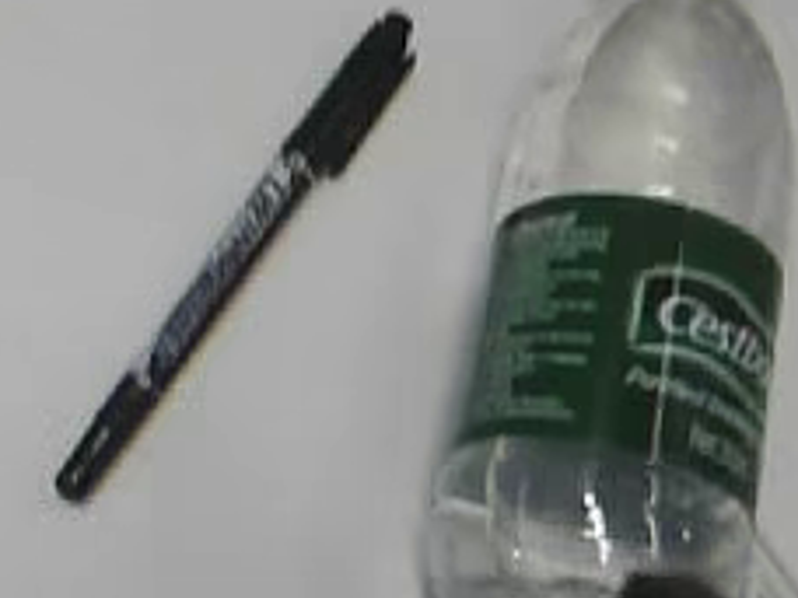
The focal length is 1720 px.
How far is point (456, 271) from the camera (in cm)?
39.4
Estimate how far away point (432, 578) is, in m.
0.362
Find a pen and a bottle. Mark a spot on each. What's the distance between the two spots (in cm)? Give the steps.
Pen: pixel (365, 85), depth ≈ 40.2 cm
Bottle: pixel (607, 456), depth ≈ 31.9 cm
Difference in the image plane ≈ 8.3 cm
Depth difference = 40.2 − 31.9 = 8.3 cm
Straight-line distance = √(difference in the image plane² + depth difference²) = √(8.3² + 8.3²) = 11.7 cm
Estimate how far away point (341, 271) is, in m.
0.391
